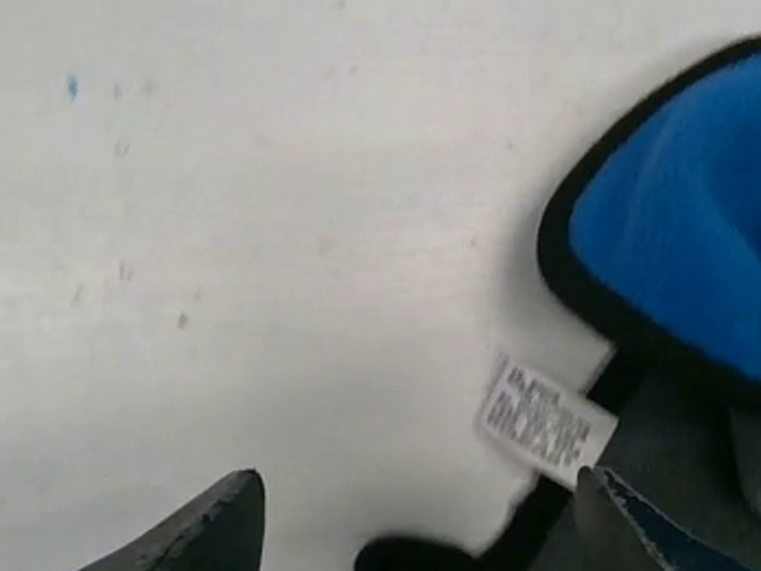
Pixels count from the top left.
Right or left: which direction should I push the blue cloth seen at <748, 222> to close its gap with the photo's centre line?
left
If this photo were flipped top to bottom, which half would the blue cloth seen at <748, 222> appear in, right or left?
right
